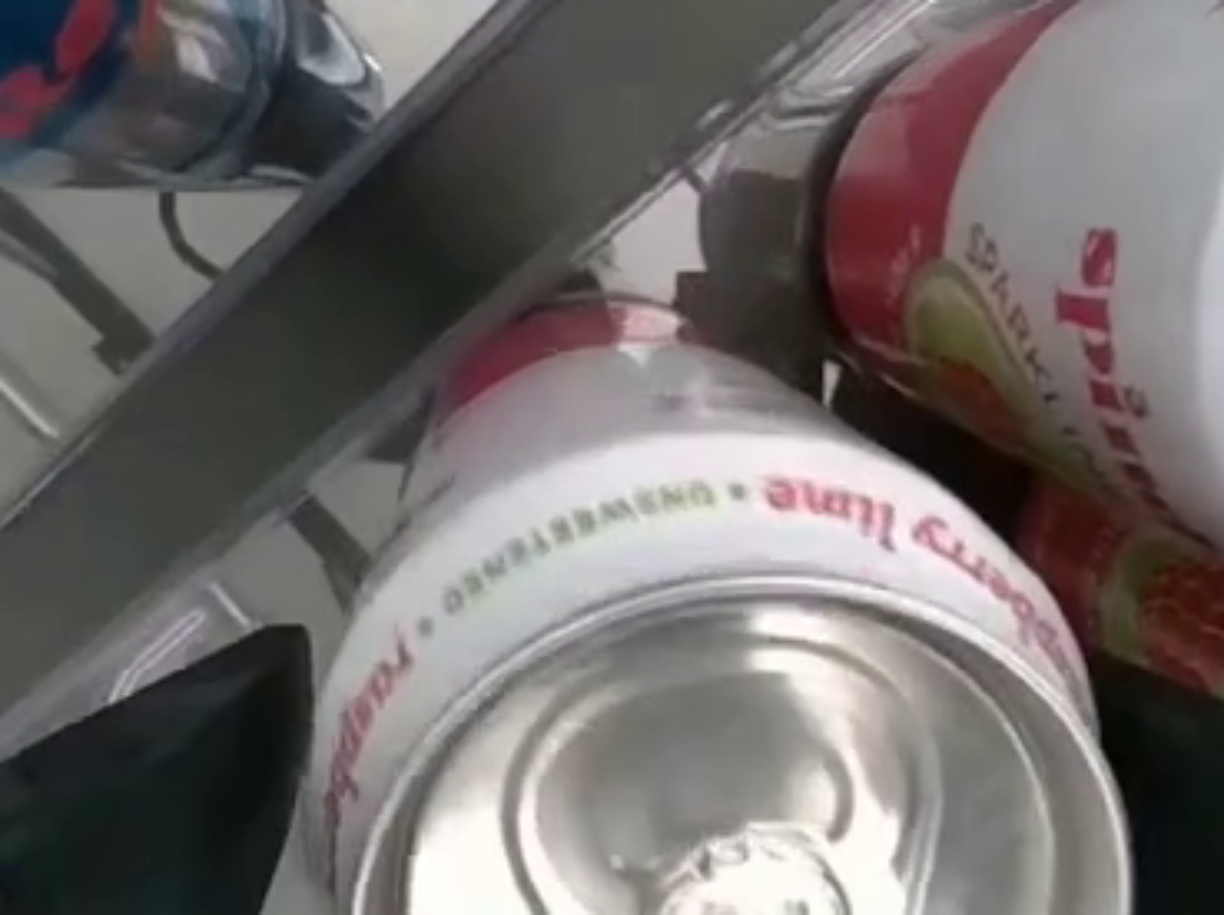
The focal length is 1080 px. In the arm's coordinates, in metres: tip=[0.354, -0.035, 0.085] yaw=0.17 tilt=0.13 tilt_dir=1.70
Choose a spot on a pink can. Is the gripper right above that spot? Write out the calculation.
Pink can: at (721, 770)
Going straight down, the gripper lands at: (663, 661)
Error right in the picture ≈ 0.001 m
Error up in the picture ≈ 0.005 m (measured in the arm's xy plane; from this camera angle, the point appears below the landing spot)
Picture right, in the arm's axes = (cos(yaw), sin(yaw)) = (cos(0.17), sin(0.17)) = (0.986, 0.169)
Picture up, in the arm's axes = (-sin(yaw), cos(yaw)) = (-0.169, 0.986)
Move = error right × picture right + error up × picture up = 0.001 × (0.986, 0.169) + 0.005 × (-0.169, 0.986) = (0.000, 0.005) m
Goal = tip + move = (0.354, -0.035) + (0.000, 0.005) = (0.354, -0.030) m
Length of the move = √(0.000² + 0.005²) = 0.005 m
Lined up (within 0.02 m)? 0.005 < 0.02, so yes
